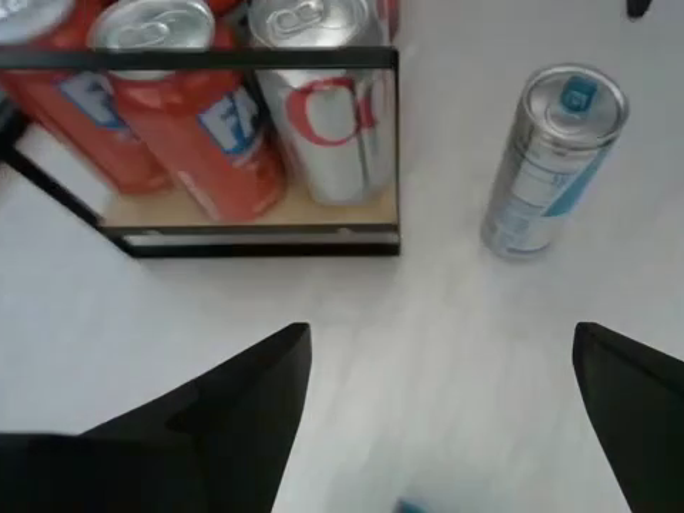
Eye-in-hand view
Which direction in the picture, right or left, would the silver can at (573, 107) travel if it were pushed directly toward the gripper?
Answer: Left.
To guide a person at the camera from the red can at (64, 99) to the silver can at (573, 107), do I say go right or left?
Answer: Right.
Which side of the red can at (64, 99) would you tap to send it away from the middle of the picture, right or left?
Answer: Right.
